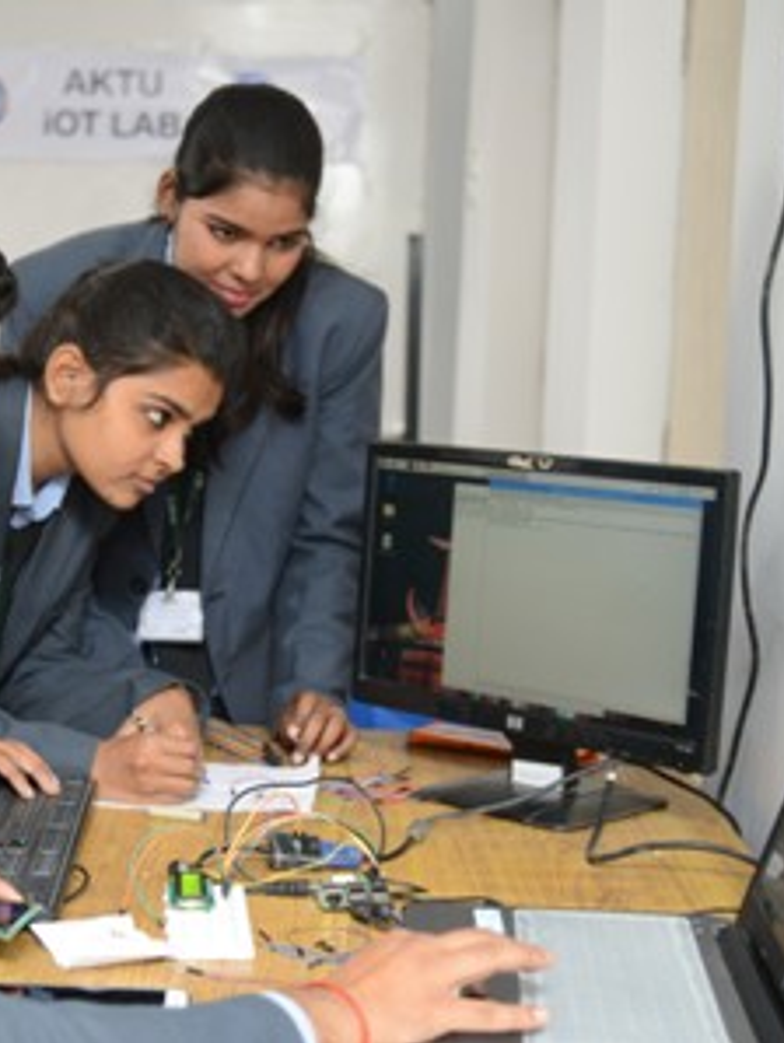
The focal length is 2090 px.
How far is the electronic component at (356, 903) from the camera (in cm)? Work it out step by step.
Edge pixels: (313, 890), (397, 908)
Physical size ≈ 6.8 cm
Size in pixels = sqrt((397 - 313)^2 + (908 - 890)^2) = 86 px
Depth = focal length * physical size / size in pixels = 2090 * 6.8 / 86 = 165.3 cm
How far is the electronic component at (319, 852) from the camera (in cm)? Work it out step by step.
Edge pixels: (260, 852), (362, 851)
Physical size ≈ 8.8 cm
Size in pixels = sqrt((362 - 260)^2 + (852 - 851)^2) = 102 px
Depth = focal length * physical size / size in pixels = 2090 * 8.8 / 102 = 180.3 cm
